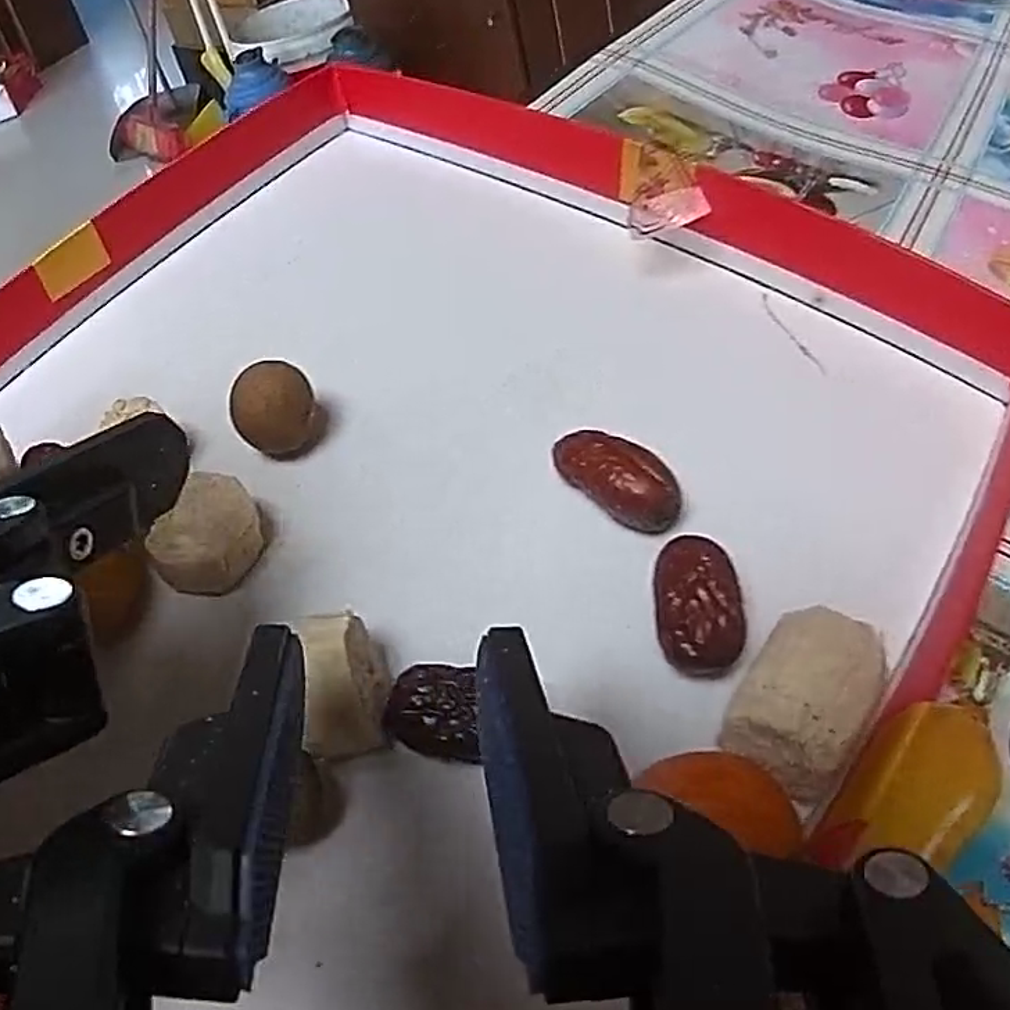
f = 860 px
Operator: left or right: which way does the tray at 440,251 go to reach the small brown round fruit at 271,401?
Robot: Left
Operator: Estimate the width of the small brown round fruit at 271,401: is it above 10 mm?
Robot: Yes
